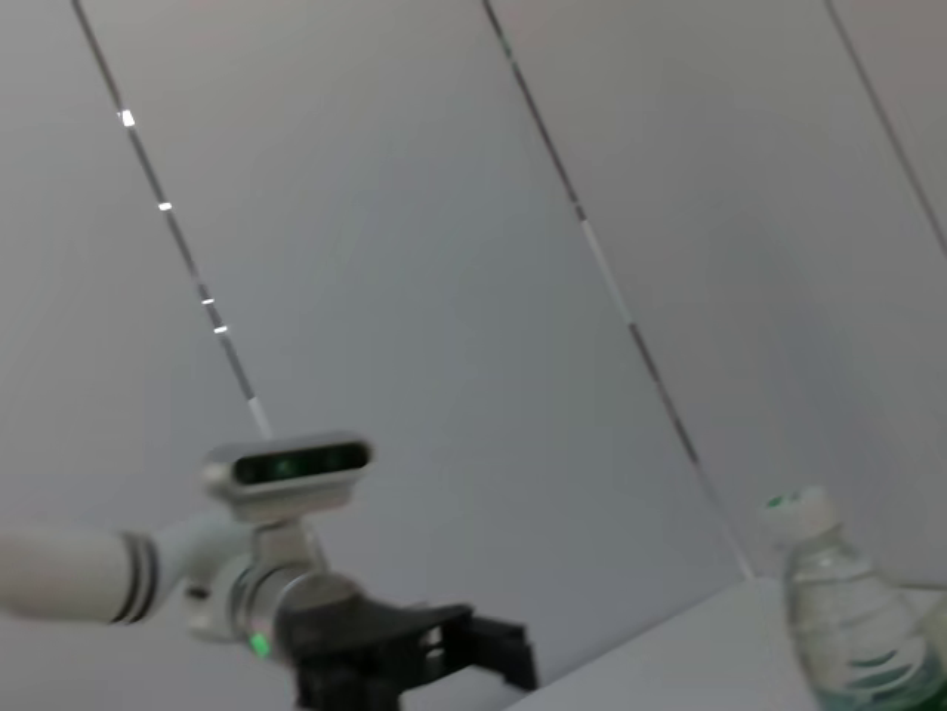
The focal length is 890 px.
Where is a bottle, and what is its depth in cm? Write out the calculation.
Position in the image: (844, 608)
Edges: (793, 645), (882, 574)
Size in pixels = √((882 − 793)² + (645 − 574)²) = 114 px
True size ≈ 5.7 cm
Depth = focal length × true size ÷ size in pixels = 890 × 5.7 ÷ 114 = 44.5 cm
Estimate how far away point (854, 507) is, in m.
0.782
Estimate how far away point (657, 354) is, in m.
0.957
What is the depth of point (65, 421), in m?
0.832
